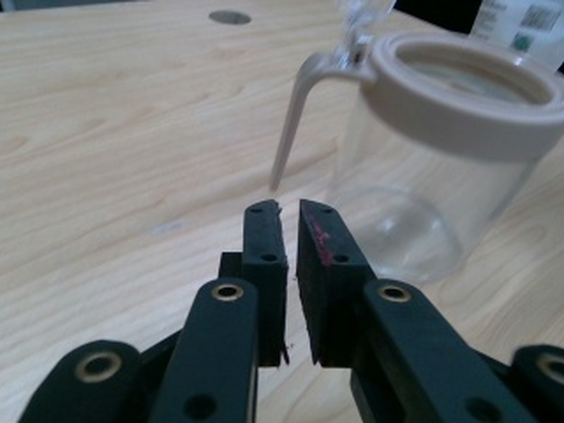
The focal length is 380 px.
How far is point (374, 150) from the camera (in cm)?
15.9
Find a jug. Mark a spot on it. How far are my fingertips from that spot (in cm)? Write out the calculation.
Where the fingertips would meet: pixel (283, 237), depth: about 11.4 cm
Jug: pixel (466, 110), depth: about 12.4 cm
Ahead = object depth - fingertip depth = 12.4 - 11.4 = 1.0 cm
Right of the fingertips: about 6.1 cm
Down from the fingertips: about -4.1 cm
Straight-line distance = sqrt(ahead^2 + right^2 + down^2) = sqrt(1.0^2 + 6.1^2 + (-4.1)^2) = 7.4 cm
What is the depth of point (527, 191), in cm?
25.4
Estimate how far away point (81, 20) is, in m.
0.391
